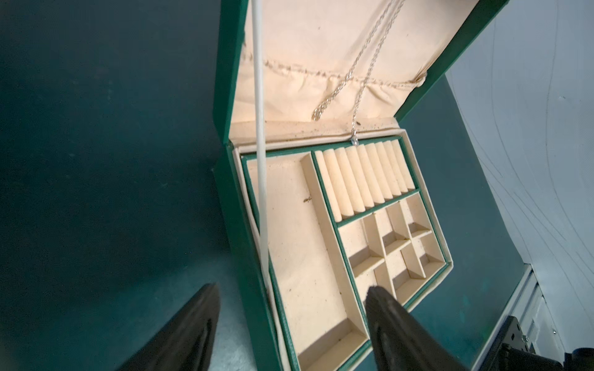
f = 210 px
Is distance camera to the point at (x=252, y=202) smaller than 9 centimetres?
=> No.
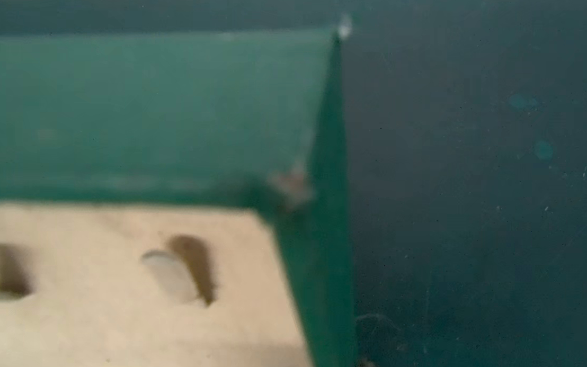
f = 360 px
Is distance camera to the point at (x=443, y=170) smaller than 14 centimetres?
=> No.
